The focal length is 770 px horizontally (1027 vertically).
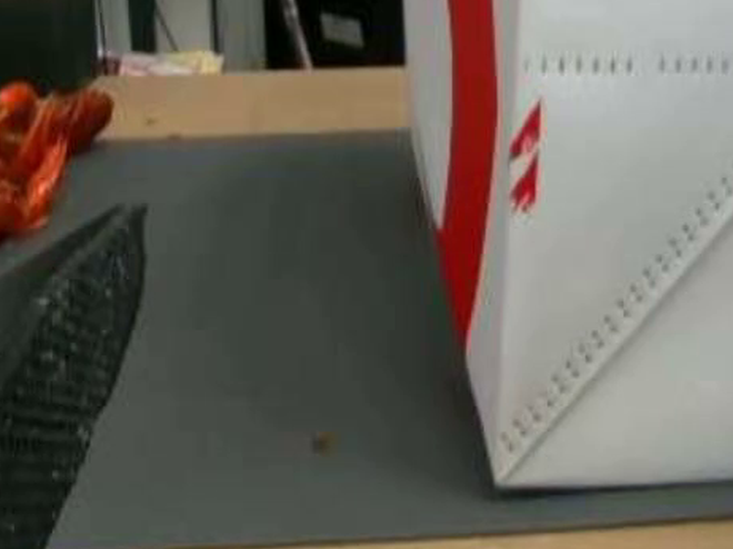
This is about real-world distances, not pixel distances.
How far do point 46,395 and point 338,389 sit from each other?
0.192 metres

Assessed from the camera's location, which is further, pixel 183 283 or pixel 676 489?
pixel 183 283

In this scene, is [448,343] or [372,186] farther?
[372,186]

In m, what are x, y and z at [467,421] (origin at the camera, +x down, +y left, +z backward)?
(0.037, -0.035, -0.264)

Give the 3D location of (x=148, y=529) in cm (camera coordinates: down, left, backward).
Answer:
(5.4, 6.1, -22.5)

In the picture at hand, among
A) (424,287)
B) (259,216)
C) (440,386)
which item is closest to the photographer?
(440,386)

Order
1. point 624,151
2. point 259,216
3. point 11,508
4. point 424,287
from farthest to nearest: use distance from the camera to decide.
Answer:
point 259,216 → point 424,287 → point 624,151 → point 11,508

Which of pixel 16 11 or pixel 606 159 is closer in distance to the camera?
pixel 606 159

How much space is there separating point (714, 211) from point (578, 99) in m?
0.047

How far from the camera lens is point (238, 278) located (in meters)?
0.369

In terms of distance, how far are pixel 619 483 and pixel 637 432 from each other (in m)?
0.013

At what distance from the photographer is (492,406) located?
0.746 ft

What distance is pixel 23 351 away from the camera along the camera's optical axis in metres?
0.090

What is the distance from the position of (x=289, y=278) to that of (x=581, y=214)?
0.187 metres

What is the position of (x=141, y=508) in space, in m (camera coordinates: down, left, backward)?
(0.051, 0.065, -0.233)

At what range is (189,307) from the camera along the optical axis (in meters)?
0.345

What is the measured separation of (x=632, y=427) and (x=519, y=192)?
2.55 inches

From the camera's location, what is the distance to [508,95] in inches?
7.94

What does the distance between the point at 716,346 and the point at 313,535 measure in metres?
0.122

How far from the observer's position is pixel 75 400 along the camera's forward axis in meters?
0.102

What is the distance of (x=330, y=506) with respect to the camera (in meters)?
0.230

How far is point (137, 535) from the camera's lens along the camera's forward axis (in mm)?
224

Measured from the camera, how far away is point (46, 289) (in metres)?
0.098
